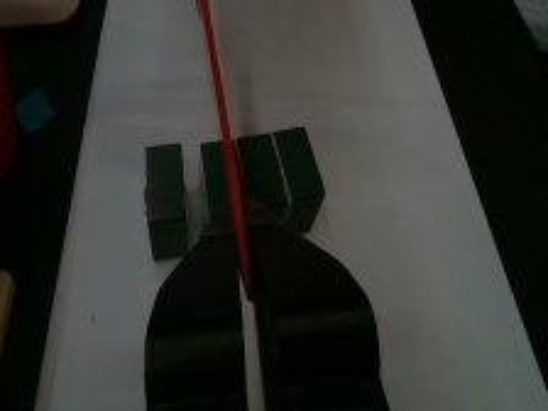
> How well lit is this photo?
Dim and rather dark
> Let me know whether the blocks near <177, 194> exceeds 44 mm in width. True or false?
False
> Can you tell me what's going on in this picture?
A dark gripper with a thin red strip above it is positioned at a row of dark green blocks on a pale surface.
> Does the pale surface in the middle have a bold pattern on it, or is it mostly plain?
It is mostly plain, with only soft shading and a tiny dark speck.
